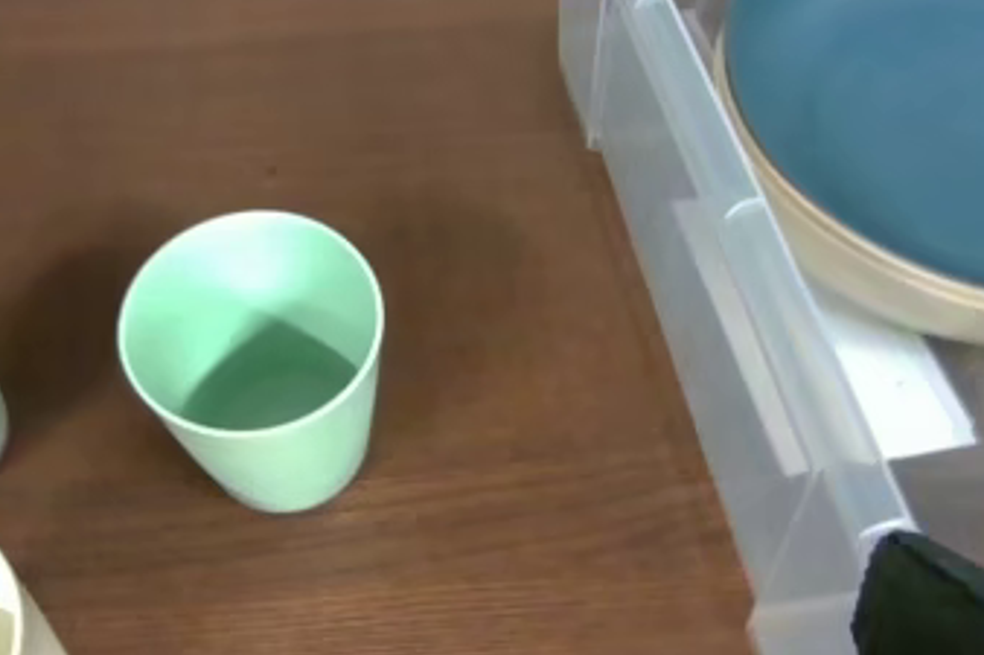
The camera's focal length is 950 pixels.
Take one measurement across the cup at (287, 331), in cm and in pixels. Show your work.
True span ~ 7.5 cm
Edges: (179, 440), (362, 257)
Span in the image = sqrt((362 - 179)**2 + (440 - 257)**2) = 259 px
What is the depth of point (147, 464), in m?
0.338
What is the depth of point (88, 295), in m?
0.383
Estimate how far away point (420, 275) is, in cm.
38.4
